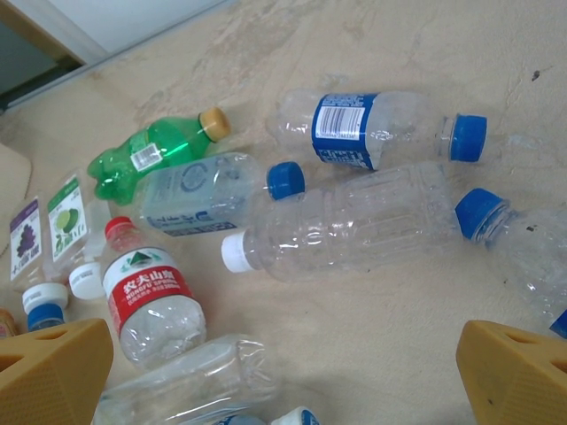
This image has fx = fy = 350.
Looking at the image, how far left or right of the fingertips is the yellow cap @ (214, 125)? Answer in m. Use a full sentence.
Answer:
Seen from the wrist camera, the yellow cap @ (214, 125) is offset from the fingertips by 0.068 m left.
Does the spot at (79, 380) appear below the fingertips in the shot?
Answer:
Yes.
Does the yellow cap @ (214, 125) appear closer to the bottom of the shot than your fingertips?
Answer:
No.
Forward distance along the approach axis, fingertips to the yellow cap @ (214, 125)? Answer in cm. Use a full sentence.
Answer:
Projected onto the approach axis, the distance from the fingertips to the yellow cap @ (214, 125) comes to 26.6 cm.
